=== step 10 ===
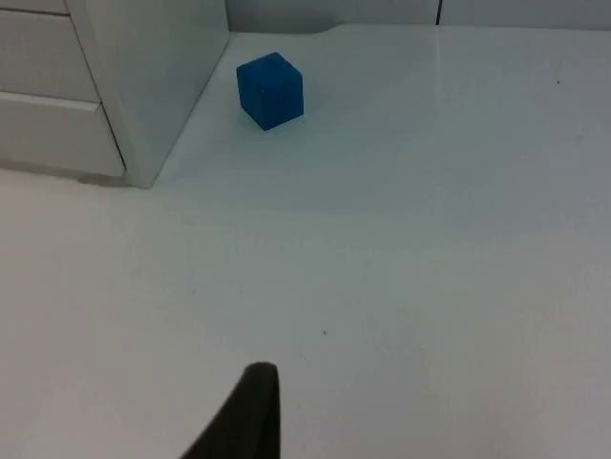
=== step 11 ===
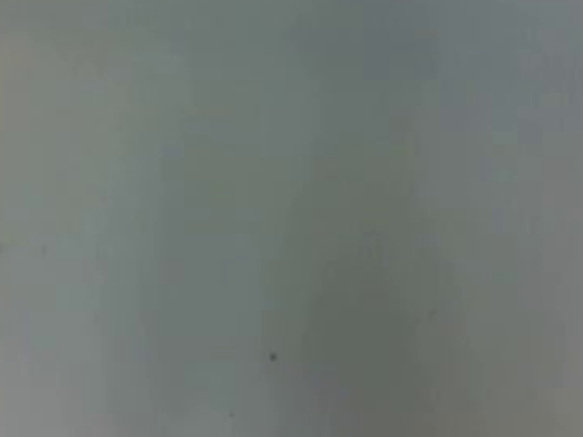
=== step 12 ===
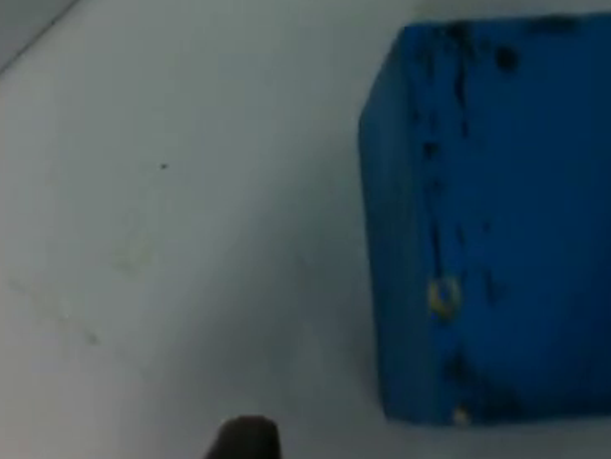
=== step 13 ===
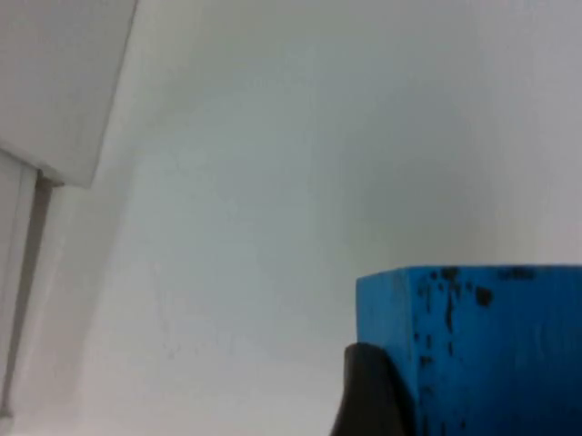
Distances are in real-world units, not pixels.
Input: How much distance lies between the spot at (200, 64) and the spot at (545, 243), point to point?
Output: approximately 25.4 centimeters
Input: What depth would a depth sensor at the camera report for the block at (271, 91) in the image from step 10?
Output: approximately 57.4 centimeters
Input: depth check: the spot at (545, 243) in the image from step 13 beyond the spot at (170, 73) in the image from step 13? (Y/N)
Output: N
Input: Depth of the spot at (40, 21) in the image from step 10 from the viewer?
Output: approximately 43.3 centimeters
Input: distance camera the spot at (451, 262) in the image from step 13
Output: approximately 33.3 centimeters
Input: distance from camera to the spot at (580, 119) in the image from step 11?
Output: approximately 40.1 centimeters
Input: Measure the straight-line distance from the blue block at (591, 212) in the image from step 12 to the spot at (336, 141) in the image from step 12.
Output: approximately 6.4 centimeters
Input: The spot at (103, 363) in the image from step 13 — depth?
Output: approximately 35.4 centimeters
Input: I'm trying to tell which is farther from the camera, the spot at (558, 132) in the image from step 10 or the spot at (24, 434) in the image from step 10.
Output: the spot at (558, 132) in the image from step 10
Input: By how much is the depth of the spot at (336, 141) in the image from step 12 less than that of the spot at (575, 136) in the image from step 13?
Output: 16.7 centimeters
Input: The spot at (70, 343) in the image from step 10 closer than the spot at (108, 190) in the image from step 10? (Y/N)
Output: Y
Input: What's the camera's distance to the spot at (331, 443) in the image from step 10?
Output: approximately 39.0 centimeters
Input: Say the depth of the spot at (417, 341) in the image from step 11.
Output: approximately 36.8 centimeters
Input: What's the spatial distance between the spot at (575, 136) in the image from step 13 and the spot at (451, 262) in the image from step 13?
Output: approximately 10.7 centimeters
